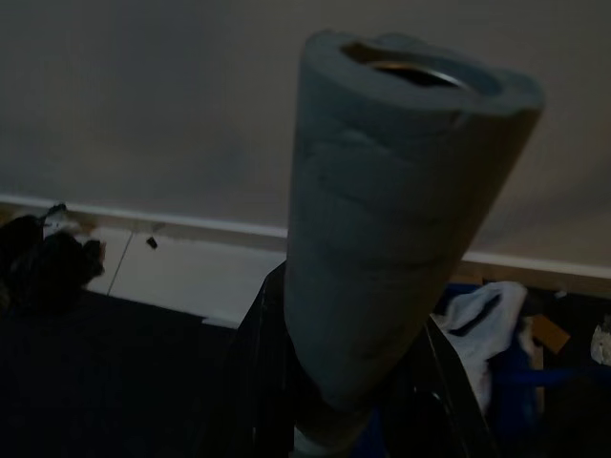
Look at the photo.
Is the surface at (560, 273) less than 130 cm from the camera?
Yes
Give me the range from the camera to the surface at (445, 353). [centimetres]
Estimated at 7 cm.
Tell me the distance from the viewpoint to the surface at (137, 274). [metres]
Depth: 0.75 m.
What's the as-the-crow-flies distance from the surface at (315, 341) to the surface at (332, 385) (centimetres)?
Somewhere around 1 cm.
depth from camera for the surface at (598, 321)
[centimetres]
That's 57 cm.
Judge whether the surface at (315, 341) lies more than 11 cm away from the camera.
No
